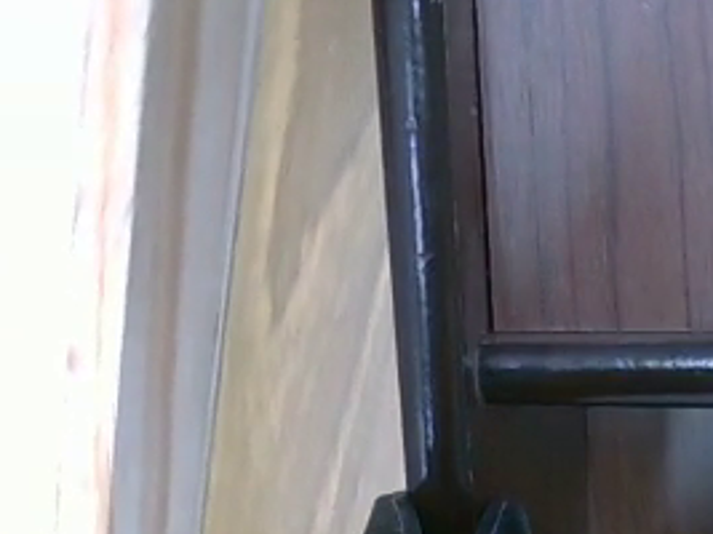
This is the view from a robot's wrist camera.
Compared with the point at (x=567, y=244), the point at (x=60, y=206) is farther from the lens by 0.20m.
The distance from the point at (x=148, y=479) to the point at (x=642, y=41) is 0.21m.
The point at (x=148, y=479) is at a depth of 0.30m.
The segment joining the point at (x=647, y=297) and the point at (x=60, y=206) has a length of 0.23m.
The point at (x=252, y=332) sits 0.31m from the camera.
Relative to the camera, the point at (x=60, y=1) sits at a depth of 0.31m.
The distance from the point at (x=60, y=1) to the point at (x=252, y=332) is 0.11m.
